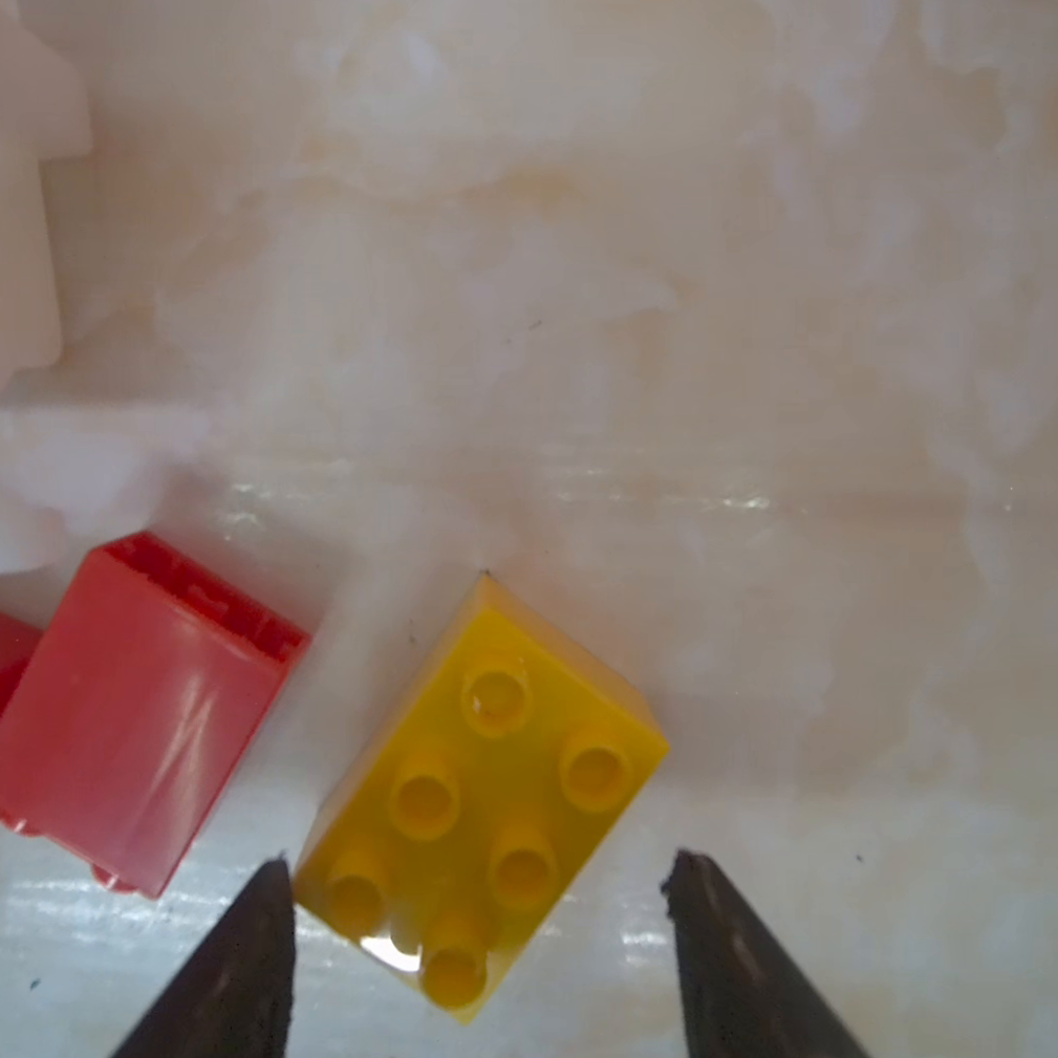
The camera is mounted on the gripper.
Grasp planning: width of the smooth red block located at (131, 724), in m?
About 0.031 metres across.
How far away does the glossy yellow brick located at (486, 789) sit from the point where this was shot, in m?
0.096 metres from the camera.
